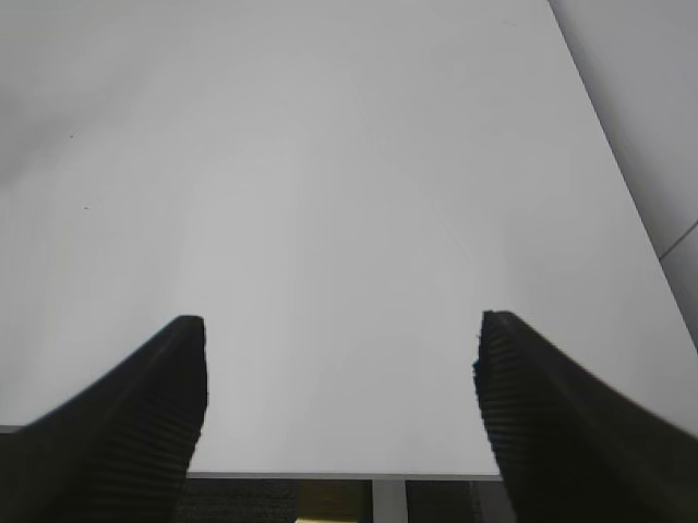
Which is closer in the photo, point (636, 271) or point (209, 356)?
point (209, 356)

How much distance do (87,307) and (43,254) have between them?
0.058 m

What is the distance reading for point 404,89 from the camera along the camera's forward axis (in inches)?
21.45

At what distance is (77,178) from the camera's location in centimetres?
43.2

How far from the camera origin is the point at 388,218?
0.446m

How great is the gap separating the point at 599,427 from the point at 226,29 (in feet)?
1.890

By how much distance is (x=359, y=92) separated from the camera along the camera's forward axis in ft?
1.756

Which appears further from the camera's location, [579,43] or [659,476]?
[579,43]

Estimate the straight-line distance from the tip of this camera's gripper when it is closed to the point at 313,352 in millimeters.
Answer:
255

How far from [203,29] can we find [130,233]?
0.266 metres

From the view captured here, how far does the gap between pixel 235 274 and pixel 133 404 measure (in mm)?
319

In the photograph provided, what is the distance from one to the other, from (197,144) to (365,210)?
6.25 inches

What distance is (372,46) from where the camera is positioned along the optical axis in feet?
1.907

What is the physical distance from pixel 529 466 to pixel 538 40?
0.624 meters

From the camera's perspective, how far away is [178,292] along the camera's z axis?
15.09 inches

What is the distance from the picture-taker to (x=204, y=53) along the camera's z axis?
1.774ft

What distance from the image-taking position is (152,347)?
0.329ft

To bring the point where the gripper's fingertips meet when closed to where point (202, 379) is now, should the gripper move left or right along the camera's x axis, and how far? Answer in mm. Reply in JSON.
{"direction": "left", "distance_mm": 31}

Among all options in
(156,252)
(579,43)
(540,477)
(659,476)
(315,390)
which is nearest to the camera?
(659,476)

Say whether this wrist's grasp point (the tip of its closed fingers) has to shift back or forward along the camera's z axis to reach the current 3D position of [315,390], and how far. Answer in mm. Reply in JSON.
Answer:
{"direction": "forward", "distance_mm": 234}

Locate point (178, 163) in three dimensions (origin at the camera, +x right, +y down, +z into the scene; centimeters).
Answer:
(-14.6, -6.5, 45.3)

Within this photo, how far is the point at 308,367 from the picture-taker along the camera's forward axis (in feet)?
1.192

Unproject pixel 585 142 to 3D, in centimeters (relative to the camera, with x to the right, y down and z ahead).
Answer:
(23.0, -9.8, 53.1)

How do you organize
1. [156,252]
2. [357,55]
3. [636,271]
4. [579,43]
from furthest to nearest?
1. [579,43]
2. [357,55]
3. [636,271]
4. [156,252]

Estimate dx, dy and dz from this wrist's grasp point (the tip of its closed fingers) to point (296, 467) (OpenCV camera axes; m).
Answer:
(-0.033, 0.113, 0.207)

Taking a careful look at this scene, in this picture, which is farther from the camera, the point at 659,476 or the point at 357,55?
the point at 357,55

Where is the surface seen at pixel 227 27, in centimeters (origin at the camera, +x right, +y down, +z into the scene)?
(-13.1, -22.6, 56.9)
